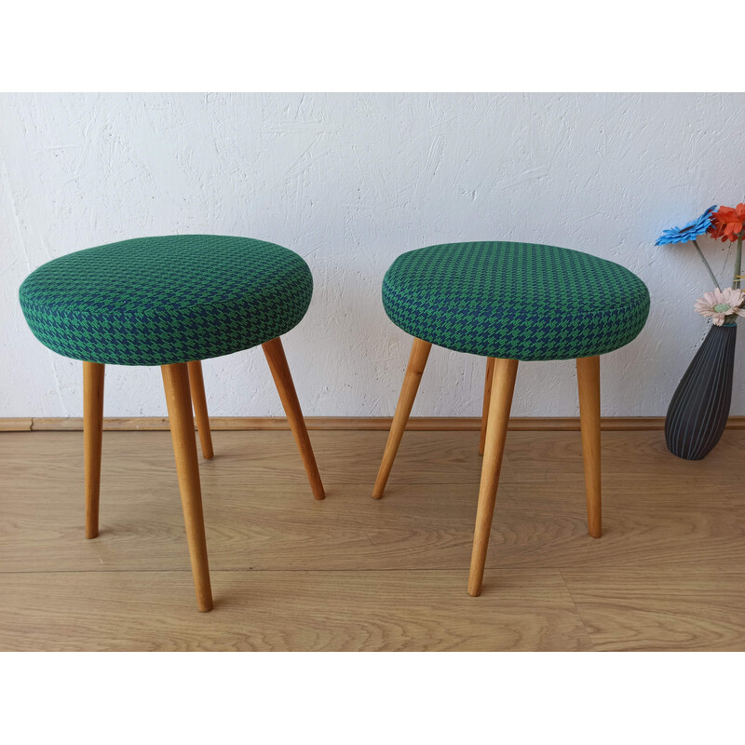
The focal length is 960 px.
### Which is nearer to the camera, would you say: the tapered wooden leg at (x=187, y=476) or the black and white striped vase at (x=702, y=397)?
The tapered wooden leg

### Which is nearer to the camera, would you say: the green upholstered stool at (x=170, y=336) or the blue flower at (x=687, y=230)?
The green upholstered stool

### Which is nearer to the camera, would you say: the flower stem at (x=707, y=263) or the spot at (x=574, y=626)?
The spot at (x=574, y=626)

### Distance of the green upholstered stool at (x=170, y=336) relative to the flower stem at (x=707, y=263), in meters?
Around 0.848 m

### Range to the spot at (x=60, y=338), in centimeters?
Around 108.8 cm

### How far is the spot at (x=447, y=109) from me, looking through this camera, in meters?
Around 1.381 m

